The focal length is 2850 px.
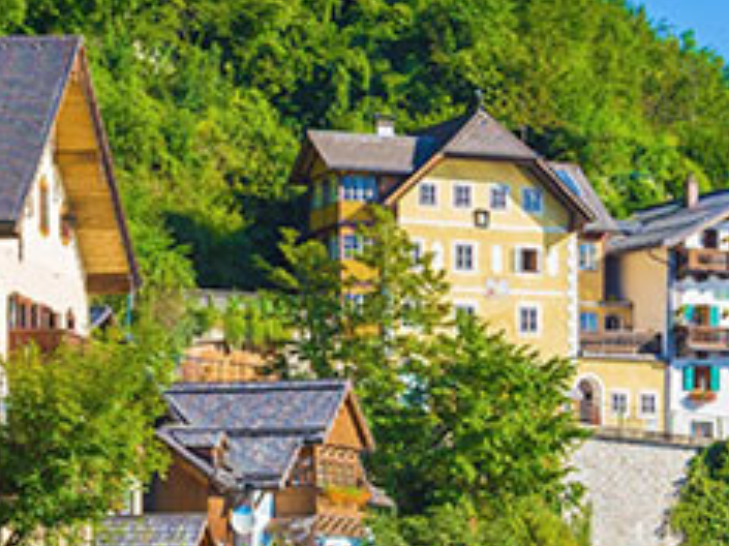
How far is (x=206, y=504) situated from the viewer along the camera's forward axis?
7851 cm

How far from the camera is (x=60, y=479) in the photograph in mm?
67758

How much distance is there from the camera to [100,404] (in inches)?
2713

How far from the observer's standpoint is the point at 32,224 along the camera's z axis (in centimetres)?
7564

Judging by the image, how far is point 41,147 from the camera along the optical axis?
2858 inches

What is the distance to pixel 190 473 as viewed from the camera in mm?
78207

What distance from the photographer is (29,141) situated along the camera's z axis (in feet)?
239
